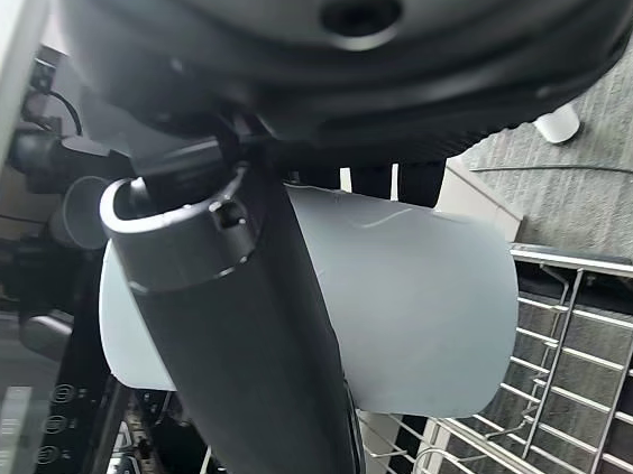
1. camera to the surface at (497, 170) distance pls
(Unit: cm) Digits only.
72.0
2. camera to the surface at (240, 462) distance pls
(Unit: cm) Digits only.
7.0
3. camera to the surface at (157, 375) distance pls
(Unit: cm) Digits only.
9.7
4. camera to the surface at (29, 0) distance pls
(Unit: cm) Digits only.
19.1
5. camera to the surface at (338, 206) distance pls
(Unit: cm) Digits only.
9.9
6. camera to the surface at (308, 322) distance pls
(Unit: cm) Digits only.
6.6
